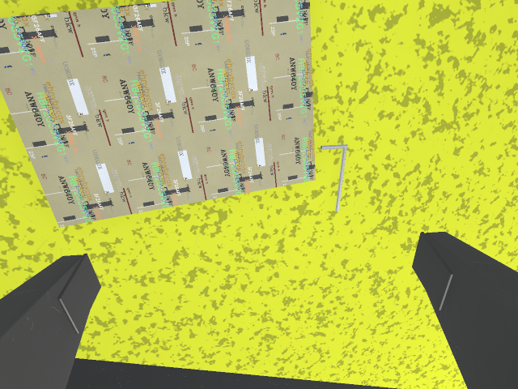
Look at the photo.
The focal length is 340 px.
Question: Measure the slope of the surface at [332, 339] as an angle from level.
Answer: 0 degrees.

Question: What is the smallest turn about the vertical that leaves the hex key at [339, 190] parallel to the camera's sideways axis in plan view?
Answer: 89 degrees.

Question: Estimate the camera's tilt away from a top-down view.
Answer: 27 degrees.

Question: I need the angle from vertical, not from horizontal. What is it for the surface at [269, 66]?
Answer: 90 degrees.

